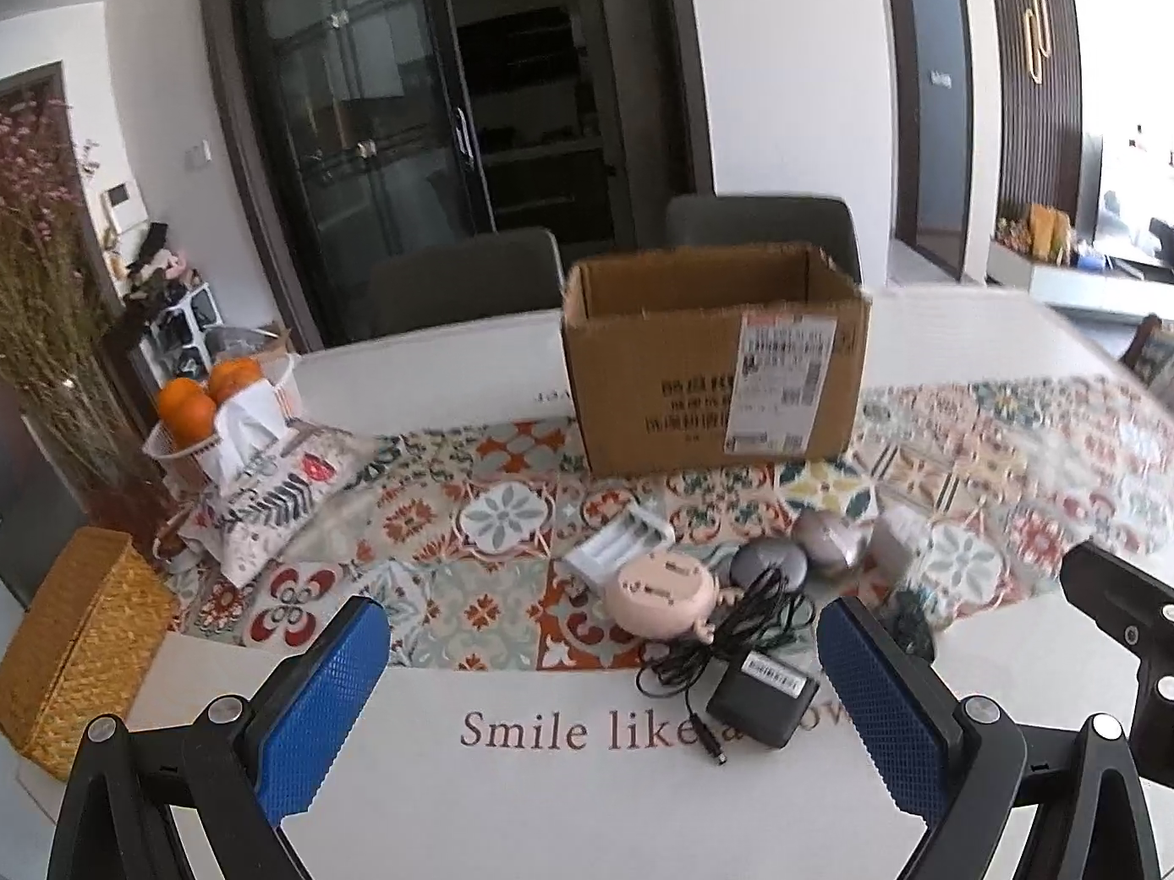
### A tray lid slides in from the camera's right side. Which is hidden first: the printed tissue pouch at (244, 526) or the pink round gadget?
the pink round gadget

### If x increases rightward in the image, is the image x of the printed tissue pouch minus the image x of the pink round gadget positive or negative?
negative

### If a slot were just wide enough for the pink round gadget to pass through, could the cardboard box at (667, 392) pass through it too?
no

### Which would take more wrapping paper to cover completely, the cardboard box at (667, 392) or the pink round gadget?
the cardboard box

